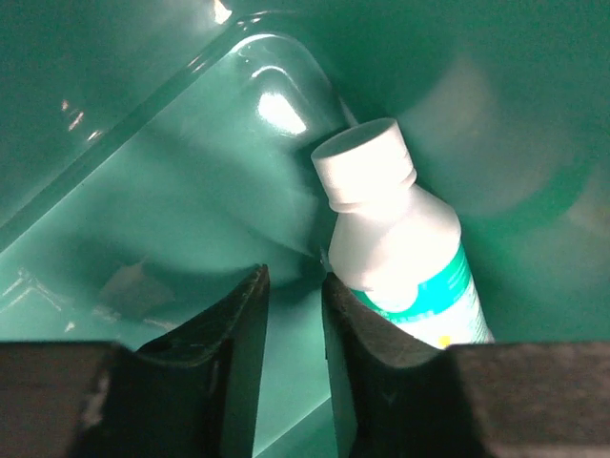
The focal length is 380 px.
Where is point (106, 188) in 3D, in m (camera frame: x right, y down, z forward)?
(-0.068, -0.015, 0.131)

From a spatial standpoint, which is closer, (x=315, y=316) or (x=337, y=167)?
(x=337, y=167)

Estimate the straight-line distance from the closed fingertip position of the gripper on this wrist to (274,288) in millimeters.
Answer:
9

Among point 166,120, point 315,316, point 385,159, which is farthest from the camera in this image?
point 315,316

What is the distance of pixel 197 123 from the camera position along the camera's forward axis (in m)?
0.130

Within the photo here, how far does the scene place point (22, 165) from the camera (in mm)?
123

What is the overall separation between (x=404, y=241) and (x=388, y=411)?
69 millimetres

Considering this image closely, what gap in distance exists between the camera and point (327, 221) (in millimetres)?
147

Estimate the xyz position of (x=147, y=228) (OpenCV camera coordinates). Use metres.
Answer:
(-0.056, -0.001, 0.138)

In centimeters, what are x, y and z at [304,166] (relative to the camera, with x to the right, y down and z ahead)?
(0.2, -2.4, 13.7)

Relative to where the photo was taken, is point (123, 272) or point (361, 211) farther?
point (123, 272)

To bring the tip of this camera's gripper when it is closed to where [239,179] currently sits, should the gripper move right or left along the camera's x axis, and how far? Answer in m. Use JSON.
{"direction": "left", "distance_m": 0.020}

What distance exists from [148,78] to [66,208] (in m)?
0.054

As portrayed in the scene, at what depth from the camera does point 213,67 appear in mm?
125

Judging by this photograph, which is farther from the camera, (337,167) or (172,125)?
(172,125)

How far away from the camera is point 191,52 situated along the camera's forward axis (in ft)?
0.402

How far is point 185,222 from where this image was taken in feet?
0.460

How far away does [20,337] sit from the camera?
0.464 feet

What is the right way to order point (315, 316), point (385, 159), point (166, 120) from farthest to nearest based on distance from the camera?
point (315, 316) → point (166, 120) → point (385, 159)

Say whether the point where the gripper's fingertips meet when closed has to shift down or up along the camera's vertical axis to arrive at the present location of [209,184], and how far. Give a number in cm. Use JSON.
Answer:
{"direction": "up", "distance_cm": 3.6}

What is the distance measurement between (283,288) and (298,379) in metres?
0.051

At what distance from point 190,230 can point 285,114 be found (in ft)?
0.183

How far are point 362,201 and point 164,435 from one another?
8.2cm

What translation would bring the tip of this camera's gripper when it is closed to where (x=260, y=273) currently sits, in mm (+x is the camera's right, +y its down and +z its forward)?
(-12, -3, -9)

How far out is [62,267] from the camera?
13.7 centimetres

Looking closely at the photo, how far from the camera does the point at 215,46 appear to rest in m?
0.124

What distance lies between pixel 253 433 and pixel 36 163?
0.367 feet
